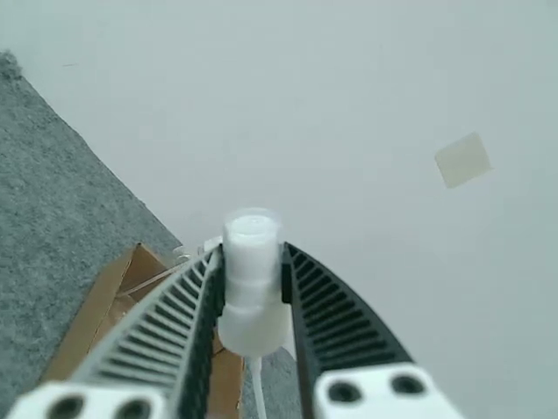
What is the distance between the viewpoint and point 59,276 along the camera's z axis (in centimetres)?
36.2

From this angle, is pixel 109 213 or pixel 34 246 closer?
pixel 34 246

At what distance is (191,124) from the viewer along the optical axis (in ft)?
1.741

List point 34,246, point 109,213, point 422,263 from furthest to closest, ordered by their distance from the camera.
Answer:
point 422,263, point 109,213, point 34,246

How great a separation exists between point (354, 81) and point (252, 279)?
0.449m

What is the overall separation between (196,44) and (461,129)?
14.63 inches

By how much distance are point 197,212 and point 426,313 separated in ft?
1.347

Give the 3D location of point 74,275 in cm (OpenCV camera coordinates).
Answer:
(-19.6, 6.3, 37.9)

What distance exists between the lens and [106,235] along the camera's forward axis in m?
0.457

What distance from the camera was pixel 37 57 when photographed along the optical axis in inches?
19.26

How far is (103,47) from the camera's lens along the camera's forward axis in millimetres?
492

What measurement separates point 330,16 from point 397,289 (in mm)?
418

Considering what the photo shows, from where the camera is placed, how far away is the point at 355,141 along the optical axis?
21.70 inches

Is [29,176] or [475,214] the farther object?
[475,214]

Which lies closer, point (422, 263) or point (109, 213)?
point (109, 213)

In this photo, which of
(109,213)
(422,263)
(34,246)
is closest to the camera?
(34,246)

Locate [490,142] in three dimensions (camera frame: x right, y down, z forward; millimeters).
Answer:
(295, -93, 557)

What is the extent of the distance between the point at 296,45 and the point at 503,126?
0.999 feet

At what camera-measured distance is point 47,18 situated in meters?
0.476

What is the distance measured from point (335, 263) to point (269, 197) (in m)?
0.155

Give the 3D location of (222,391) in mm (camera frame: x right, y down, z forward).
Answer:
(-60, 193, 420)

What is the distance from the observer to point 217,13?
0.487 meters

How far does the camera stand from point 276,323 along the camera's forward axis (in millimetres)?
141
